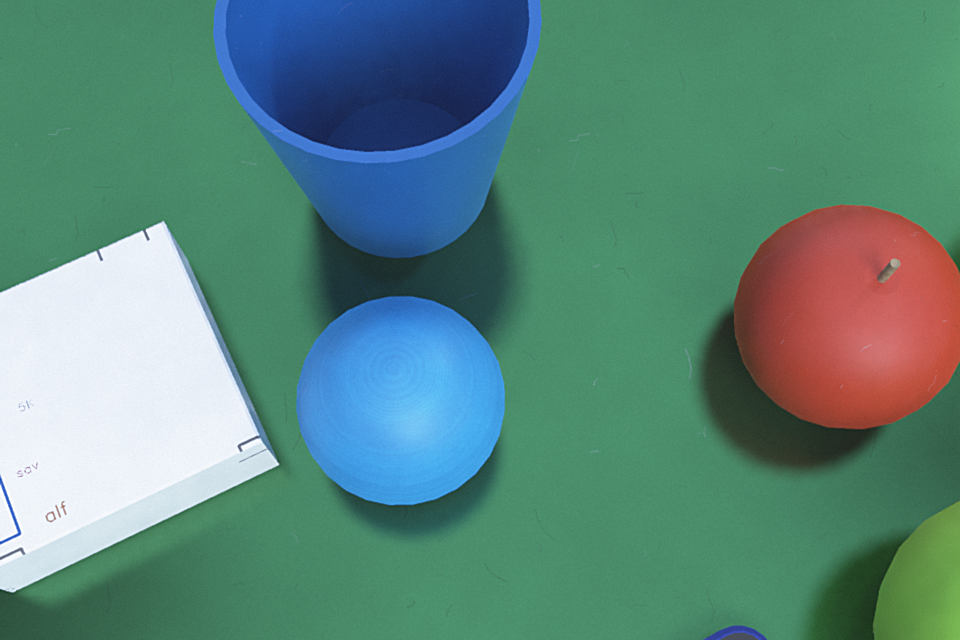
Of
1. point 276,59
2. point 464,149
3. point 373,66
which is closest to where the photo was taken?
point 464,149

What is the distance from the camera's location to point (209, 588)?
1.064 feet

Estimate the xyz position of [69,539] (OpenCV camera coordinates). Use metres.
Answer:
(-0.110, 0.059, 0.306)

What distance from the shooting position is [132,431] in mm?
310

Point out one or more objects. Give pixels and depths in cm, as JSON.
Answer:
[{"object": "cup", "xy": [383, 104], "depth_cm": 37.3}]

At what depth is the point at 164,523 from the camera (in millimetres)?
331

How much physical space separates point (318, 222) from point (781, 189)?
14.8cm

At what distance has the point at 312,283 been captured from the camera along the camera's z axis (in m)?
0.356

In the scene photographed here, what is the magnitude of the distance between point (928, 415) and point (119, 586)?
0.791ft

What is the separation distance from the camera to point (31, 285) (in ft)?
1.063

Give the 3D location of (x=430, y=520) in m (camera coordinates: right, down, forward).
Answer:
(-0.014, 0.058, 0.331)

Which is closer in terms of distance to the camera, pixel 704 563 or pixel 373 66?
pixel 704 563

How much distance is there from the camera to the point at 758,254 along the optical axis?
1.046 feet

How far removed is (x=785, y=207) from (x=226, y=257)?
0.582 ft

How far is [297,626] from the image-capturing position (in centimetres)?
32.1

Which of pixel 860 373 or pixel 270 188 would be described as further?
pixel 270 188

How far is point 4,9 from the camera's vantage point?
39.0 cm

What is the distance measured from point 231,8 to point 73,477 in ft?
0.427
